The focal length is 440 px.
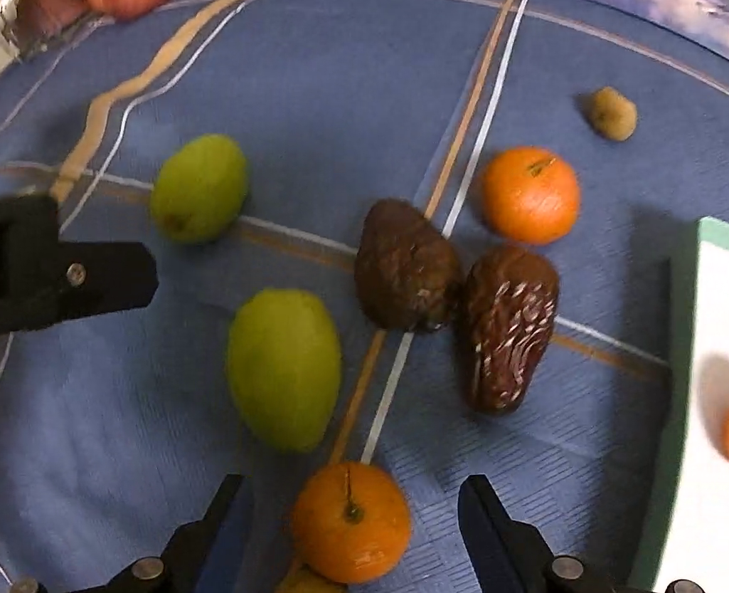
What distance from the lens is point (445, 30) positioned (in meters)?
0.230

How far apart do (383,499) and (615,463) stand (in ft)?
0.271

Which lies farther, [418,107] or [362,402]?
[418,107]

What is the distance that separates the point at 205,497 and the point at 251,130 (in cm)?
17.2

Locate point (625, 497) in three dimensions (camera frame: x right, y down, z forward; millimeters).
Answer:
(90, 64, 117)

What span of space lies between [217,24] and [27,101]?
217mm

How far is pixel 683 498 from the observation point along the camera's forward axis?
0.111 m

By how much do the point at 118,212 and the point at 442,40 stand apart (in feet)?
0.666

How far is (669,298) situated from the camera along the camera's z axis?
14.6 cm

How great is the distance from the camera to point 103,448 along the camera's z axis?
146 millimetres

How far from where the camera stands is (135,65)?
27.0 cm

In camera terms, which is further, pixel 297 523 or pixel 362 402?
pixel 362 402

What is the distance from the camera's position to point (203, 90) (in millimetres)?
233

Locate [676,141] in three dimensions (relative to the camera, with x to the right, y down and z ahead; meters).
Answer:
(0.162, -0.090, 0.177)

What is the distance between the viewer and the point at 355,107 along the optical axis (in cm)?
20.5

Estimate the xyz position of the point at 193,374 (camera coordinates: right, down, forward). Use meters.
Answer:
(-0.065, 0.028, 0.155)

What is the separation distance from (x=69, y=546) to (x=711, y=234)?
0.288 m

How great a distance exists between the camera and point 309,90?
0.709 ft

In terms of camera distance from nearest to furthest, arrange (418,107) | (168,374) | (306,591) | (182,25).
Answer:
(306,591), (168,374), (418,107), (182,25)

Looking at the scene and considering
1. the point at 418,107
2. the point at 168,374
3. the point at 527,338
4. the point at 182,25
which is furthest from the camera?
the point at 182,25

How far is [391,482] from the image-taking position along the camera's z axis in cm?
11.5

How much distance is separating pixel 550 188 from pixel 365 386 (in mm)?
95

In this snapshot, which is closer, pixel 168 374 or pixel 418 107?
pixel 168 374
